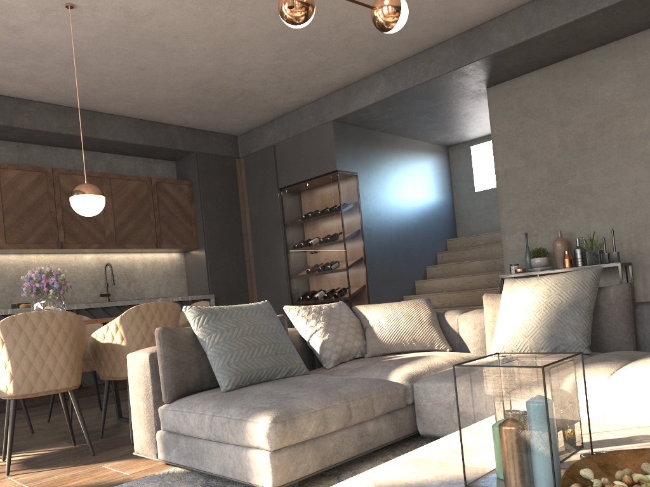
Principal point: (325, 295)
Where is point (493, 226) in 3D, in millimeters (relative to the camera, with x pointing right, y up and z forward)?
(2288, 926, 7610)

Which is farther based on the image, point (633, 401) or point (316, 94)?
point (316, 94)

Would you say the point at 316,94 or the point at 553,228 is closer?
the point at 553,228

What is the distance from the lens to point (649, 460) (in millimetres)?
1091

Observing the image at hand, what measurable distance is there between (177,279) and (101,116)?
84.5 inches

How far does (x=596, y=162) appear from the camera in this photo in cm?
507

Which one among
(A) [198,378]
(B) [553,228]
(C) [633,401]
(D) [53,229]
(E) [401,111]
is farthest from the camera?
(E) [401,111]

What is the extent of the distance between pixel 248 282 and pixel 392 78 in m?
3.16

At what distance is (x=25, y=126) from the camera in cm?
562

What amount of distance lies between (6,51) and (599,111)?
202 inches

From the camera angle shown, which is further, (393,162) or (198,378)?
(393,162)

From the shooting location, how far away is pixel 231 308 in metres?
2.81

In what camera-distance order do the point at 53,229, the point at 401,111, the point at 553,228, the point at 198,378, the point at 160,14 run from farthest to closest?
the point at 401,111 > the point at 53,229 > the point at 553,228 > the point at 160,14 > the point at 198,378

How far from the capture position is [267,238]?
23.6 feet

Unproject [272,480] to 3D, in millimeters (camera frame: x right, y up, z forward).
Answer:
(-192, -682, 2051)

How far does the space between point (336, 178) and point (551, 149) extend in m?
2.27

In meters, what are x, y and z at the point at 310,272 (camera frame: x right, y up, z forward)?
(-0.18, 0.27, 6.72)

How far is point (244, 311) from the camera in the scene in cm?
283

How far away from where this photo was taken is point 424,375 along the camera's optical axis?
277cm

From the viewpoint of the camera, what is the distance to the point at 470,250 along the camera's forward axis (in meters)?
7.23

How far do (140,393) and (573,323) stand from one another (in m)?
2.09

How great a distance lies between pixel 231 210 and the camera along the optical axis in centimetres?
731

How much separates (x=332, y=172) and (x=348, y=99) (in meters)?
0.80
